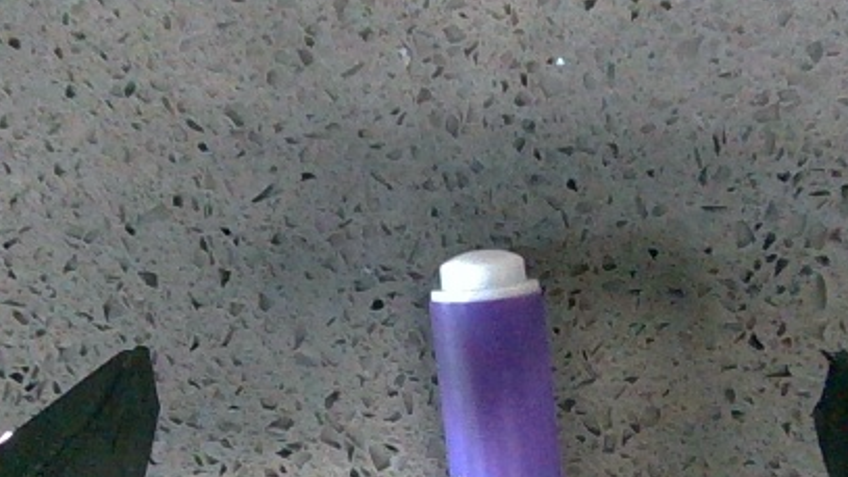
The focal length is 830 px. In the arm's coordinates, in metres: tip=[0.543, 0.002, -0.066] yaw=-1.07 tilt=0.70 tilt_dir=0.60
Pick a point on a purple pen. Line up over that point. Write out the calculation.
Purple pen: pixel (490, 328)
Going straight down, the gripper lands at: (475, 381)
Error right in the picture ≈ 0.002 m
Error up in the picture ≈ 0.007 m
Picture right, in the arm's axes = (cos(yaw), sin(yaw)) = (cos(-1.07), sin(-1.07)) = (0.480, -0.877)
Picture up, in the arm's axes = (-sin(yaw), cos(yaw)) = (0.877, 0.480)
Move = error right * picture right + error up * picture up = 0.002 * (0.480, -0.877) + 0.007 * (0.877, 0.480) = (0.007, 0.002) m
Target = tip + move = (0.543, 0.002) + (0.007, 0.002) = (0.550, 0.004) m
Distance to move = sqrt(0.007^2 + 0.002^2) = 0.007 m
Lined up before moving (within 0.02 m)? 0.007 < 0.02, so yes
